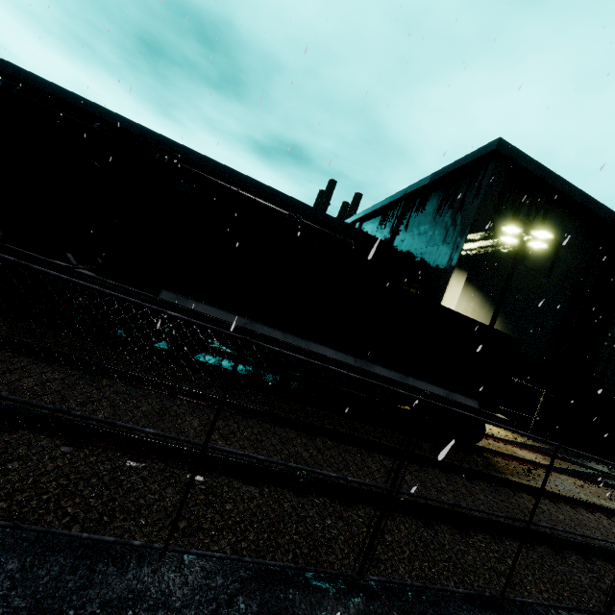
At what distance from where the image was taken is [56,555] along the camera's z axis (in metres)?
2.53

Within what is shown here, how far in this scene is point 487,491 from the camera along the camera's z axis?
7203 mm

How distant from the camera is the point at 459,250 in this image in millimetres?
18250

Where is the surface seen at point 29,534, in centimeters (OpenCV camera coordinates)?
(-236, 193, 261)

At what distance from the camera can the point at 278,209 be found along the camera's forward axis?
24172 mm

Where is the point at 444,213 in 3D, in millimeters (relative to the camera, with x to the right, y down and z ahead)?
(9818, -6717, 22047)

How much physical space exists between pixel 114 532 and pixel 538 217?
82.4 feet

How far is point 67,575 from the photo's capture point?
246 cm

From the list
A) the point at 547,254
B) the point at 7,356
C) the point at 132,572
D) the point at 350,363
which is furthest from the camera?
the point at 547,254

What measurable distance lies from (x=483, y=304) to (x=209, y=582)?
20655 mm

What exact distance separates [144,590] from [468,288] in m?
20.3

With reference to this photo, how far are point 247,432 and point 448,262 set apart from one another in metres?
17.2

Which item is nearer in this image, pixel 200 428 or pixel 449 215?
pixel 200 428

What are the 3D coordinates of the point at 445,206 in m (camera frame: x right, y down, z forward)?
(9.94, -7.30, 22.16)

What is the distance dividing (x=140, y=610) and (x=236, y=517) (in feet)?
3.87

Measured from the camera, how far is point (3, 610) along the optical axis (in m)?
2.16

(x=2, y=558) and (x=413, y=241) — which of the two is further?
(x=413, y=241)

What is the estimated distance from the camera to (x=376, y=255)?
26.4m

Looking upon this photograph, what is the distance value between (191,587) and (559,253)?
2591 cm

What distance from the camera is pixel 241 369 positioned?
9594mm

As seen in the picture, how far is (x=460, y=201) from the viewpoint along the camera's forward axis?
68.0 ft

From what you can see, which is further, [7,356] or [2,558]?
[7,356]

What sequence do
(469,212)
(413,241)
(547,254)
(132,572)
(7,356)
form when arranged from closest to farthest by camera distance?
(132,572) < (7,356) < (469,212) < (547,254) < (413,241)
